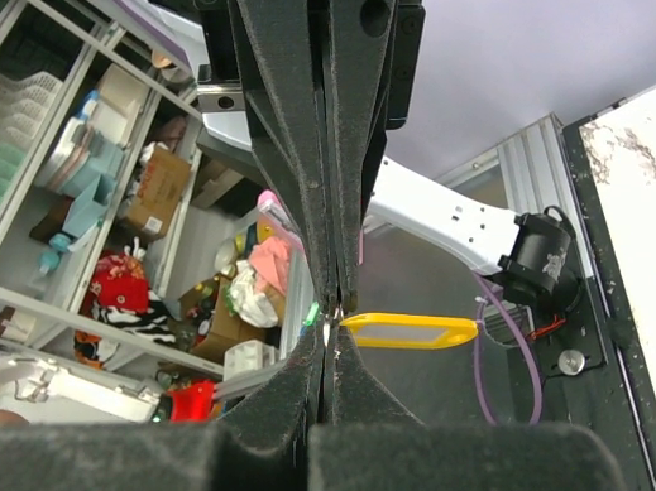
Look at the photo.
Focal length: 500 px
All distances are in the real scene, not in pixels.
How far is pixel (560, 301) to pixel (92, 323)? About 1.76 m.
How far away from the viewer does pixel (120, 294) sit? About 1.94 m.
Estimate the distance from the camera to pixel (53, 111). About 2.18 m.
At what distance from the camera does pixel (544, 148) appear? About 0.72 m.
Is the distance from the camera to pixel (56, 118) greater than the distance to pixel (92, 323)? Yes.
